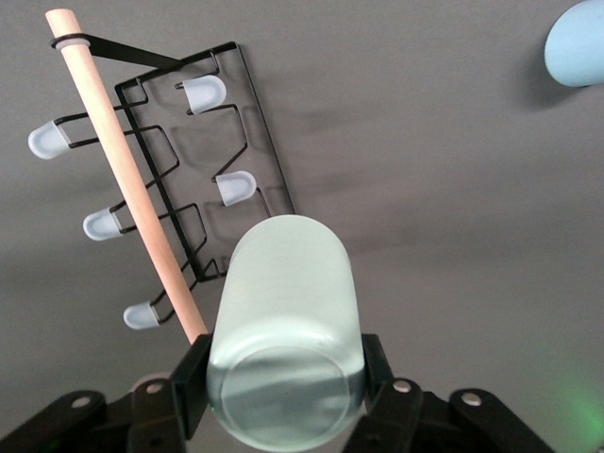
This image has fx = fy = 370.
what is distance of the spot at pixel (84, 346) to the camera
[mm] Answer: ~462 millimeters
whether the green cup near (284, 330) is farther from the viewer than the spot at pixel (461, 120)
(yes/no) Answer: no
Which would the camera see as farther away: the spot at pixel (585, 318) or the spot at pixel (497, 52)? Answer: the spot at pixel (585, 318)
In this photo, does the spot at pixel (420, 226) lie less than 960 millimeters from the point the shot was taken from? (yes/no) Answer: yes
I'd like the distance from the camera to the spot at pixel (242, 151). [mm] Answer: ~379 millimeters
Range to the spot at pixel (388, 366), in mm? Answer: ~128 millimeters
